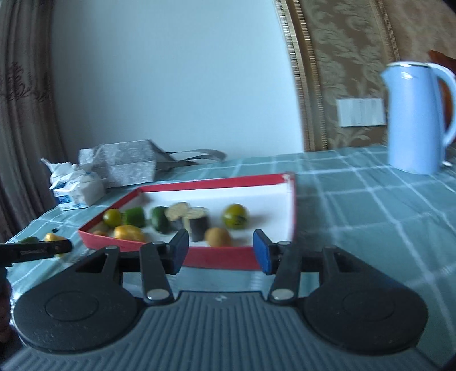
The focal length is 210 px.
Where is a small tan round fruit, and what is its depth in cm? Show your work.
Location: (217, 237)
Edges: (204, 238), (230, 236)
Size in pixels = sqrt((230 - 204)^2 + (238 - 236)^2) = 26 px
Actual size ≈ 3.0 cm
Depth = focal length * actual size / size in pixels = 210 * 3.0 / 26 = 24.2 cm
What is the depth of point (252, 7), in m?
0.572
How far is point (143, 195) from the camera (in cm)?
44.2
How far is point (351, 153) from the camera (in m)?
0.479
